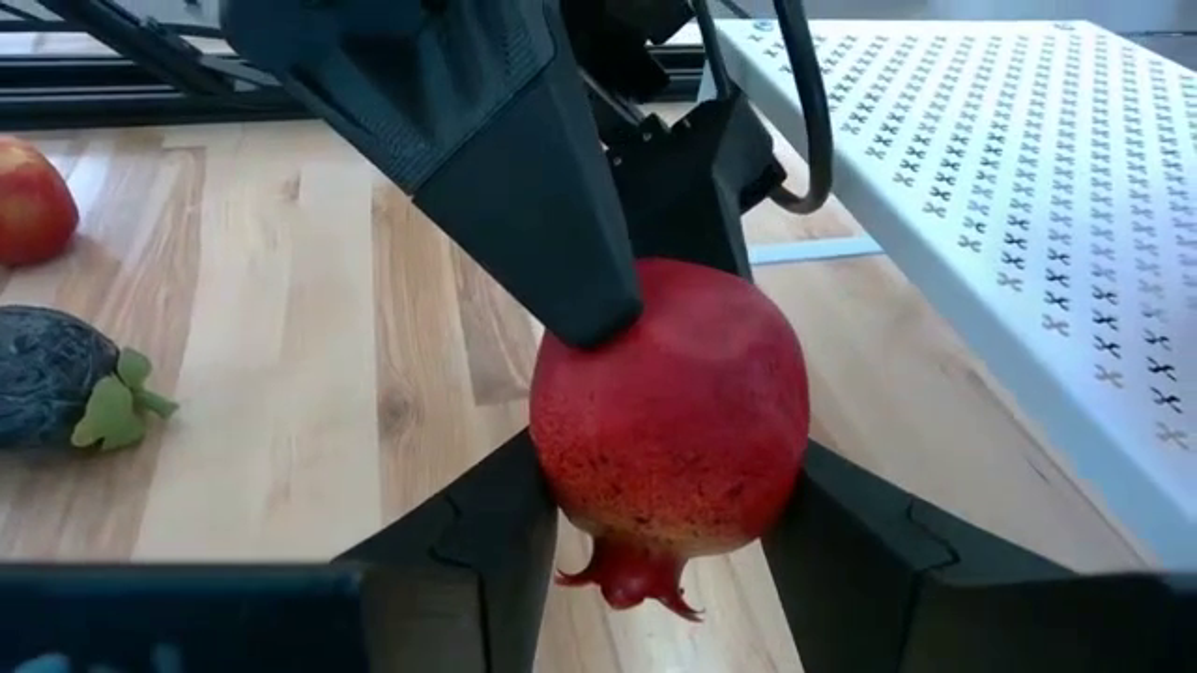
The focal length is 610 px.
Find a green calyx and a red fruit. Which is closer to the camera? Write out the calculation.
Green calyx: at (109, 427), depth ≈ 22.8 cm
Red fruit: at (670, 410), depth ≈ 7.9 cm
Compare the depths: 7.9 < 22.8
Closer: red fruit
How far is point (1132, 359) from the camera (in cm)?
13.6
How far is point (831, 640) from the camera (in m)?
0.076
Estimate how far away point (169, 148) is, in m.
0.403
